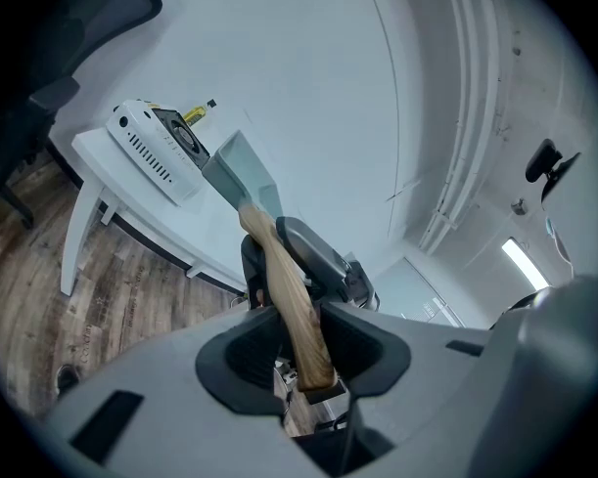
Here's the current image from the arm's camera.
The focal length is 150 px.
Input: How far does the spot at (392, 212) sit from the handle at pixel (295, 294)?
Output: The distance is about 2219mm.
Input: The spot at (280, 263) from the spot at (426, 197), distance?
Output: It comes to 3042mm.
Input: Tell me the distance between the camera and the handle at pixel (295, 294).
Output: About 90mm.
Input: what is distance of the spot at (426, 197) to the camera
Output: 2048mm, roughly.
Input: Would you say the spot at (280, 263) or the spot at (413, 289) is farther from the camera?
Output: The more distant is the spot at (413, 289).
